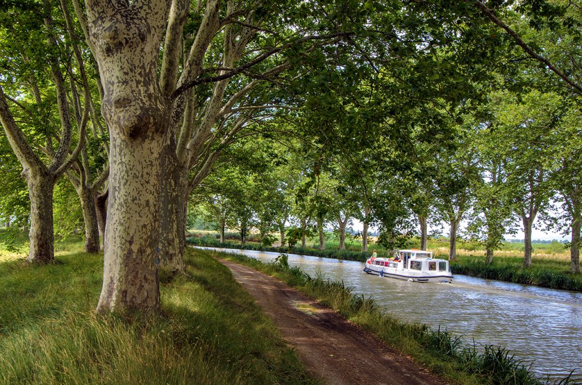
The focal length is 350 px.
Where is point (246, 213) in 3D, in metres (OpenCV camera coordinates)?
(-2.73, 1.27, 21.19)

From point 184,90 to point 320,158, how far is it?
2373 millimetres

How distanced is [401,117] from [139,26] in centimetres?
504

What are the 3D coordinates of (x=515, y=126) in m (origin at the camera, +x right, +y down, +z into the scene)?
(12.29, -3.59, 18.95)

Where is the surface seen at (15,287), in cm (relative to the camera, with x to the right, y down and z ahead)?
(-621, 214, 780)

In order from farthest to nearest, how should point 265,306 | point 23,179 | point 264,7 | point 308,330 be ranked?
point 23,179, point 265,306, point 308,330, point 264,7

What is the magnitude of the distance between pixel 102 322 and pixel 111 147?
91.4 inches

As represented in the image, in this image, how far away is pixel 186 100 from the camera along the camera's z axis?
29.8 ft

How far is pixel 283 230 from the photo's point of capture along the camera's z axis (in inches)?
217

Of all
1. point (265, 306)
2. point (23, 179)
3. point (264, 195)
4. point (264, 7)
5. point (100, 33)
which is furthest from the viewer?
point (264, 195)

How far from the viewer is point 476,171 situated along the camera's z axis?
29.7 metres

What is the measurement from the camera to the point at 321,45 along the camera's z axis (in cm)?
868

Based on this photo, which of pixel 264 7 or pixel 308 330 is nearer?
pixel 264 7

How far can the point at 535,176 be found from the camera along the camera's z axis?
27.2 metres

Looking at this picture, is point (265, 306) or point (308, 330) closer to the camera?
point (308, 330)

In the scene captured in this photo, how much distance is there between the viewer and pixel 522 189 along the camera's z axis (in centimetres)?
1719

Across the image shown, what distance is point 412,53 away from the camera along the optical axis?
21.3ft

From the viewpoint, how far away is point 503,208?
68.6ft

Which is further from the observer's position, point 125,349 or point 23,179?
point 23,179

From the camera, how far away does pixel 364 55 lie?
19.1ft

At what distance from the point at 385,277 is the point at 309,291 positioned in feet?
45.9

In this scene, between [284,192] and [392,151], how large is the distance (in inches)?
644

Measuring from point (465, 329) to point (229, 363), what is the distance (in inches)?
434
